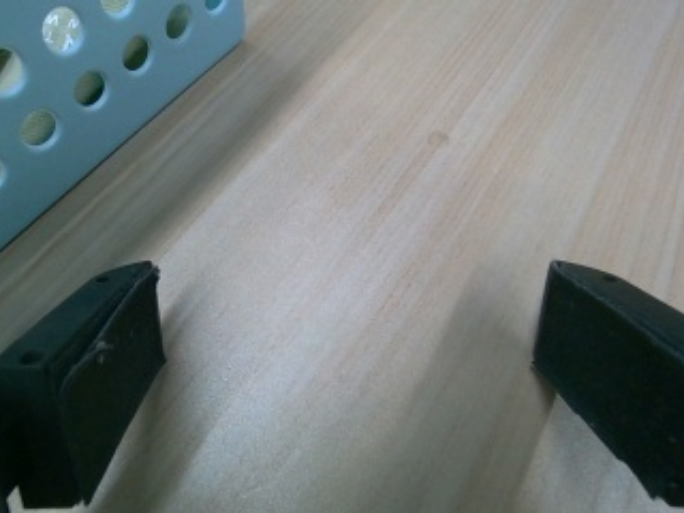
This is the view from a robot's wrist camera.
Ranking pixel (x=39, y=65) and pixel (x=268, y=129) by distance from the camera, which comes out farther?
Answer:
pixel (x=268, y=129)
Range to pixel (x=372, y=216)?
Answer:
about 0.120 m
Nearer to camera: pixel (x=494, y=90), or pixel (x=118, y=428)?
Answer:
pixel (x=118, y=428)
Between pixel (x=268, y=129) and pixel (x=494, y=90), what's the distance?
Answer:
about 0.070 m
Can you tell if pixel (x=535, y=381) is more than 0.23 m away from the camera?
Answer:
no
how far between pixel (x=535, y=381) and pixel (x=372, y=216)
Answer:
about 0.053 m
How far does pixel (x=469, y=345) lie from the point of view of this shot?
Answer:
about 0.105 m
